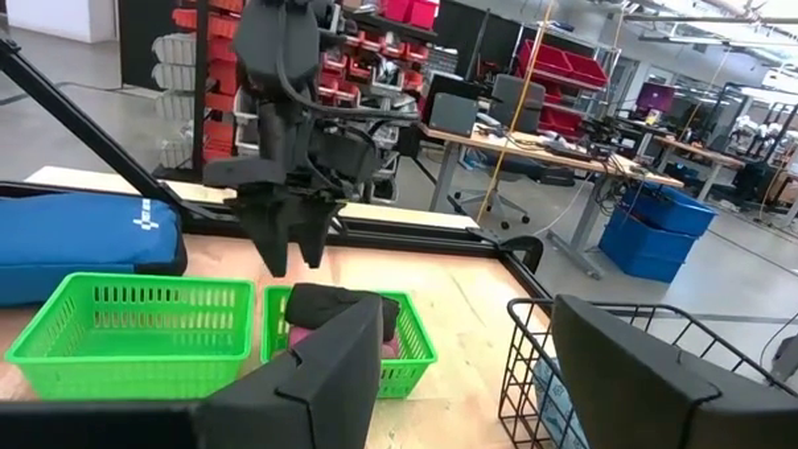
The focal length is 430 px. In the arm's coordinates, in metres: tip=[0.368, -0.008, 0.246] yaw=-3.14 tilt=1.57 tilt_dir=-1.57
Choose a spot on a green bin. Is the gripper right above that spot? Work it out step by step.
Green bin: pixel (134, 337)
Spot straight below the gripper: below the image
Offset right in the image ~ -0.242 m
Offset up in the image ~ 0.235 m
Image right, in the arm's axes = (cos(yaw), sin(yaw)) = (cos(-3.14), sin(-3.14)) = (-1.000, -0.002)
Image up, in the arm's axes = (-sin(yaw), cos(yaw)) = (0.002, -1.000)
Move = offset right * image right + offset up * image up = -0.242 * (-1.000, -0.002) + 0.235 * (0.002, -1.000) = (0.242, -0.235) m
New position = tip + move = (0.368, -0.008) + (0.242, -0.235) = (0.610, -0.243) m
Length of the move = sqrt(0.242**2 + (-0.235)**2) = 0.337 m
Lined up (within 0.02 m)? 0.337 >= 0.02, so no
